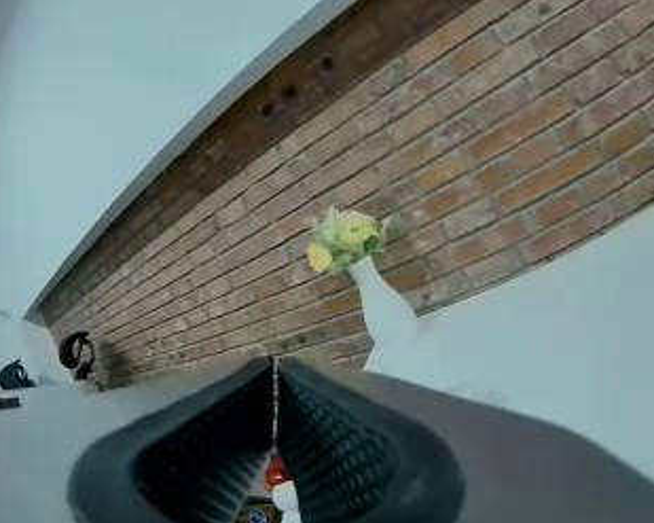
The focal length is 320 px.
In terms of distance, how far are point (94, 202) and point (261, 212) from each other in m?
0.618

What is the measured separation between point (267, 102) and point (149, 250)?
706mm

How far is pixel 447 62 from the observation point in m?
0.549

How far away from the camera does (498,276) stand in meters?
0.662

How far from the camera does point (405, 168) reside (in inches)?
25.89

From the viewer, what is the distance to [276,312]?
0.912 m

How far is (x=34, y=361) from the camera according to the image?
1645 millimetres

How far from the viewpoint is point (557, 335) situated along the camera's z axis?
16.99 inches

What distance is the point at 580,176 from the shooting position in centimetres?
53.8

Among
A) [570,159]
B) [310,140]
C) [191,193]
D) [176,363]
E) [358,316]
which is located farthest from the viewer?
[176,363]

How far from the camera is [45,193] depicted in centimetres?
103.4

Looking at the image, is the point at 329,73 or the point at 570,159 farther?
the point at 329,73

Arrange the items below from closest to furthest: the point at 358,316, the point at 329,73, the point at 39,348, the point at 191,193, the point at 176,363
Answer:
the point at 329,73 < the point at 358,316 < the point at 191,193 < the point at 176,363 < the point at 39,348

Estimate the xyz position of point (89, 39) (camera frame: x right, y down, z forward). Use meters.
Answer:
(-0.760, -0.689, 0.694)

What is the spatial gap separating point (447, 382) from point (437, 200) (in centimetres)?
35.5

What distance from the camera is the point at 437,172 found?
0.637 metres

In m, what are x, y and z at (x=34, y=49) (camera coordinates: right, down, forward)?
(-1.219, -0.833, 0.812)

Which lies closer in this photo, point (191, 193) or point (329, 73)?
point (329, 73)

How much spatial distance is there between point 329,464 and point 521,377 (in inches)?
16.63

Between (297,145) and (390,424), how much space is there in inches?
28.43

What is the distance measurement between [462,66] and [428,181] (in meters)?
0.244

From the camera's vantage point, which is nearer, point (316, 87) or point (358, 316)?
point (316, 87)

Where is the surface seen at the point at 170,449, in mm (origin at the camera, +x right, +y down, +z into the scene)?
(-36, 47, 69)
